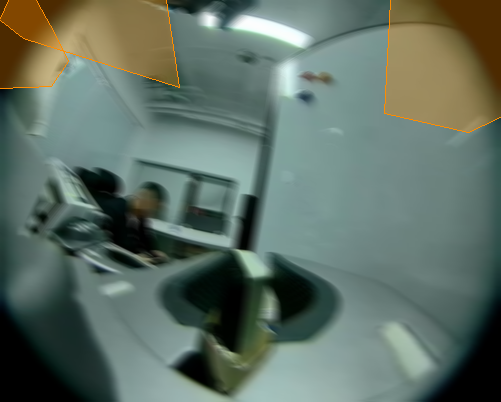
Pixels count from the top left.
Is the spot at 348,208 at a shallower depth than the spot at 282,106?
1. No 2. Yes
2.
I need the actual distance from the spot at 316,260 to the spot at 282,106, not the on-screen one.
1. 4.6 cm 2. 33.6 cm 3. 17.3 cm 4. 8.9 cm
2.
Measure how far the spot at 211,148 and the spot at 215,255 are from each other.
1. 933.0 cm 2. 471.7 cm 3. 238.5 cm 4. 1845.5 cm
3.
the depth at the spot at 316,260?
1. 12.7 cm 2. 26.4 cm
1.
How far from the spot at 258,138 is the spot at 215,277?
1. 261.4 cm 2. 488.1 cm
1.
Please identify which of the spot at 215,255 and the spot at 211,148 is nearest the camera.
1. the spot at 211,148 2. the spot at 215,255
2.
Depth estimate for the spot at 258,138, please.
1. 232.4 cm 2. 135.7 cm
1.
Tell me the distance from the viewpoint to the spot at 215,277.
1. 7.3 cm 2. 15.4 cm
1.
